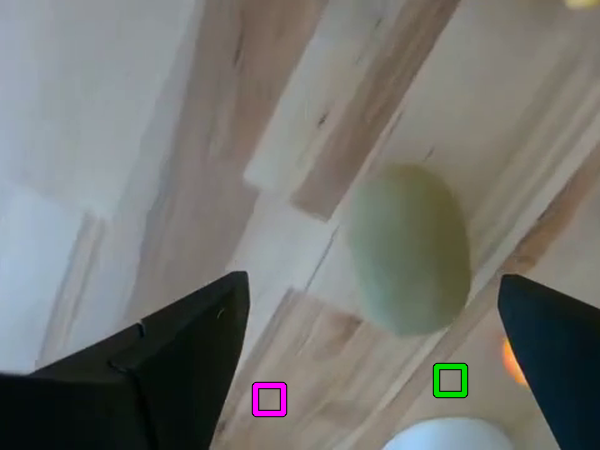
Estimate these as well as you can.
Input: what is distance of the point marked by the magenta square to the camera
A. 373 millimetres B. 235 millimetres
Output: B.
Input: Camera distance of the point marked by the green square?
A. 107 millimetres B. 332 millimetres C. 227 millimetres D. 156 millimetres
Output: C.
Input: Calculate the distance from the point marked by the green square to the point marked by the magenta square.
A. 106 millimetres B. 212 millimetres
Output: A.
